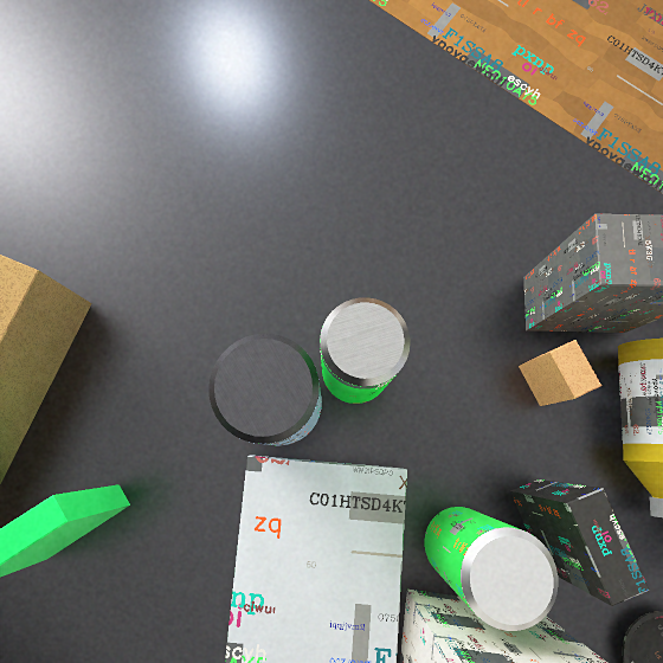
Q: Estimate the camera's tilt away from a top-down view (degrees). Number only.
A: 11
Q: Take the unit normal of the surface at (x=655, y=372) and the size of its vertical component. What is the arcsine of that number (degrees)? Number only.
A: 50
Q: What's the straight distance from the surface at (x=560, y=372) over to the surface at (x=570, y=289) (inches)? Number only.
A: 2
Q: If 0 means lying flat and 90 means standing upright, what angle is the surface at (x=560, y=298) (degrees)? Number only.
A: 90
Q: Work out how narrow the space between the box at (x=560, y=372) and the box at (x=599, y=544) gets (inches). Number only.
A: 2
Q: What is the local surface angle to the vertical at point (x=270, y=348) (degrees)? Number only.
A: 90
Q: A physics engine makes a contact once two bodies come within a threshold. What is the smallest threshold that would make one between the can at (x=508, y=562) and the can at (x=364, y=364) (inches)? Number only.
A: 4
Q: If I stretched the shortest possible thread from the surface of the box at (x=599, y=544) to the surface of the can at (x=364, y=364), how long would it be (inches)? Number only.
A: 5
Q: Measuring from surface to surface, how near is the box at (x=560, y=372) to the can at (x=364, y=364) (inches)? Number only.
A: 4
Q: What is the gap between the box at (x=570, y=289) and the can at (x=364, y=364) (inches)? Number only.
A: 5
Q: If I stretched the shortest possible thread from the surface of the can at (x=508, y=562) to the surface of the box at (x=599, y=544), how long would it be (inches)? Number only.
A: 1
